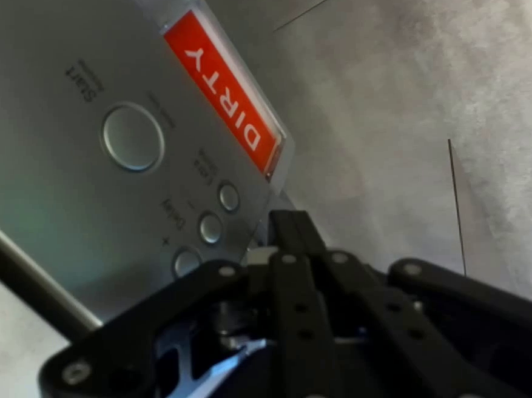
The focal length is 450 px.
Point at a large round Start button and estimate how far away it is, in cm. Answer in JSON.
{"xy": [133, 137], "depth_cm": 13.6}
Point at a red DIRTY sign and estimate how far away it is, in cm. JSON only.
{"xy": [224, 92], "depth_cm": 19.2}
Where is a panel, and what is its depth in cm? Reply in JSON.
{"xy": [3, 53], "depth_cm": 11.4}
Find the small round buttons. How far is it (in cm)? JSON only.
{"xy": [211, 228], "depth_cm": 15.1}
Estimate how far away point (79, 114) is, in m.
0.125
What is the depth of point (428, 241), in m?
0.988
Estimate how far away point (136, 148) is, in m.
0.136
